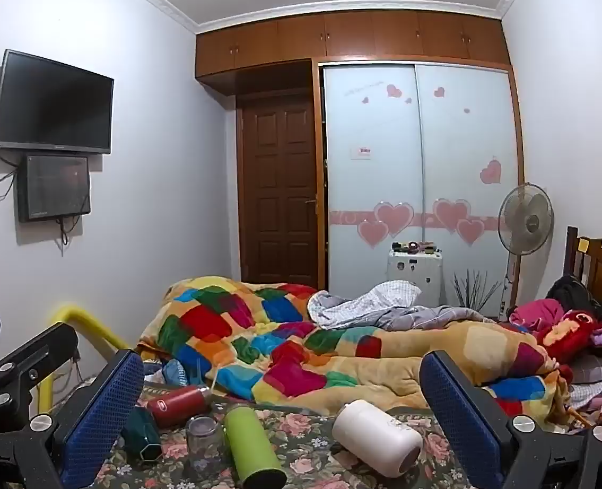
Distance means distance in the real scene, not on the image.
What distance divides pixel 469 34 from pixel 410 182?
52.14 inches

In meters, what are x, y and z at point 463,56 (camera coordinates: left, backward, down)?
(-1.229, -1.936, -1.406)

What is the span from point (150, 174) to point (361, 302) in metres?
1.565

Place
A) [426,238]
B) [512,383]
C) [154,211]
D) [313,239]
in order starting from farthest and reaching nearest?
[313,239], [426,238], [154,211], [512,383]

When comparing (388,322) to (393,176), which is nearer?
(388,322)

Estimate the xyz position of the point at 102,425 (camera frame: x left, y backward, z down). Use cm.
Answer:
(6.0, -7.6, 5.5)

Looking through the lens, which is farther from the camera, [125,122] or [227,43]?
[227,43]

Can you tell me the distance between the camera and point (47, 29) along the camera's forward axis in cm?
95.7

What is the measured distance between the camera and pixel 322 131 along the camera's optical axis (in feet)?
7.484

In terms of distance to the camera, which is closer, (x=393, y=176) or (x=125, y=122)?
(x=125, y=122)

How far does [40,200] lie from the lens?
106.1 centimetres

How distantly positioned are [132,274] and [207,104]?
1.687 meters

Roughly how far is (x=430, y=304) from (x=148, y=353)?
1639 millimetres

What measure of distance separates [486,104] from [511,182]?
0.598 m

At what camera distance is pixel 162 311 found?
111.7cm

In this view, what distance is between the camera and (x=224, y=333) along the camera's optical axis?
1.008m

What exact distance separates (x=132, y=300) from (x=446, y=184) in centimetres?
222.0

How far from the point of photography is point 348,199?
233.7 cm

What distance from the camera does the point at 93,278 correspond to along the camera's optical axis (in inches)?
58.08

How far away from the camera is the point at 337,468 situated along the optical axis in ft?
1.393

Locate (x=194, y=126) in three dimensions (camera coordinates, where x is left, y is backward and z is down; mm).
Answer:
(857, -2473, -977)

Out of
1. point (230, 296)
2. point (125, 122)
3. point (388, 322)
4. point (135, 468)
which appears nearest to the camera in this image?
point (135, 468)

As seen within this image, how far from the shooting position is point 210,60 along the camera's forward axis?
2.366m
